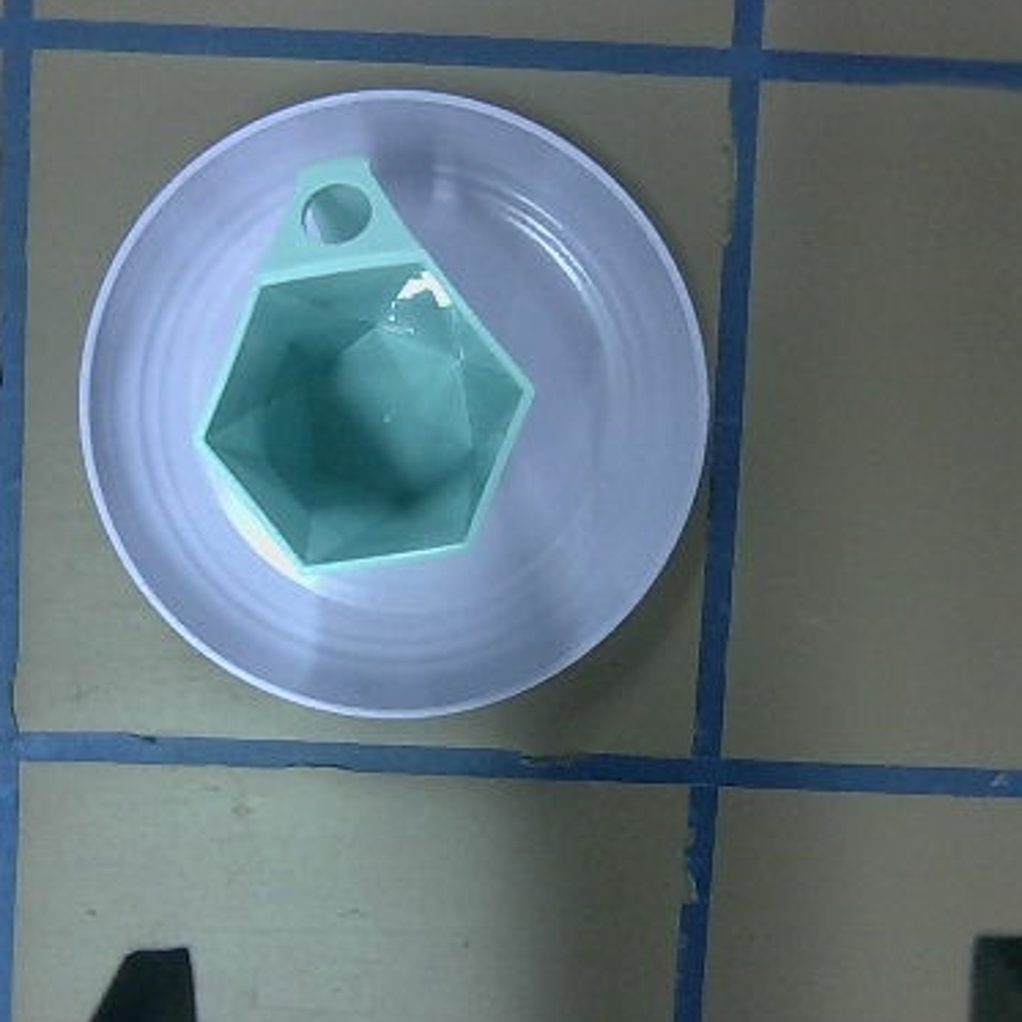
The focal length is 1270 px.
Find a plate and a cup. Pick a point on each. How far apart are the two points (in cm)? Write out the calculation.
Plate: pixel (582, 568), depth ≈ 42.5 cm
Cup: pixel (360, 428), depth ≈ 42.8 cm
Difference across the image ≈ 8.8 cm
Depth difference = 42.8 - 42.5 = 0.3 cm
Total distance = √(difference across the image² + depth difference²) = √(8.8² + 0.3²) = 8.8 cm
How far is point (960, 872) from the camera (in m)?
0.446
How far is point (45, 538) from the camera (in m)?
0.435
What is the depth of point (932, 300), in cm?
43.2
